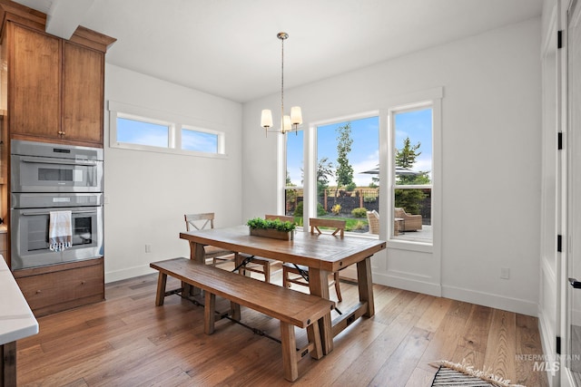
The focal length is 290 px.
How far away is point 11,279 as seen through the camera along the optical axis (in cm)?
120

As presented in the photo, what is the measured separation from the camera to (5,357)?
960 millimetres

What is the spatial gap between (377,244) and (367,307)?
65cm

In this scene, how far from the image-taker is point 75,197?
10.2 ft

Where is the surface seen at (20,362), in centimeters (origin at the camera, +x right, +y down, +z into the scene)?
(-196, 122, 213)

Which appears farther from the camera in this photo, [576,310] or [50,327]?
[50,327]

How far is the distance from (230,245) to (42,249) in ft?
6.05

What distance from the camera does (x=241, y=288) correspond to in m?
2.42

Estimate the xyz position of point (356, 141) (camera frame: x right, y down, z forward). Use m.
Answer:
(0.97, -0.76, 4.34)

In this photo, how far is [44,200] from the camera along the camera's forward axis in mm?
2906

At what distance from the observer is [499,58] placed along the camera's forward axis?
3.06 meters

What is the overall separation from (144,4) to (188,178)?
2.63 m

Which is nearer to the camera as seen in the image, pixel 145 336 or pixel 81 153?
pixel 145 336

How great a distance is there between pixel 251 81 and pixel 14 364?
4.26 m

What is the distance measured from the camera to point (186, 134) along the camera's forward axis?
4902mm

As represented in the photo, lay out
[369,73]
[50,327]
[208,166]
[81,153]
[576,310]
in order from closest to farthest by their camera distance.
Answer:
[576,310] → [50,327] → [81,153] → [369,73] → [208,166]

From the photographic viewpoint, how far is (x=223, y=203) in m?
5.37

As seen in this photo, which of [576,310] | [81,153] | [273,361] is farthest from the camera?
[81,153]

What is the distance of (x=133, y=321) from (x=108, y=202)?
1836 millimetres

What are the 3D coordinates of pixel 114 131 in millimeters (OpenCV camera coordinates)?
(-2375, -835, 3982)

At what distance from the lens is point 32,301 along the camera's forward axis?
2.83 m

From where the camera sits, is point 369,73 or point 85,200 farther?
point 369,73

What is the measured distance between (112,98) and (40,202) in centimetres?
175
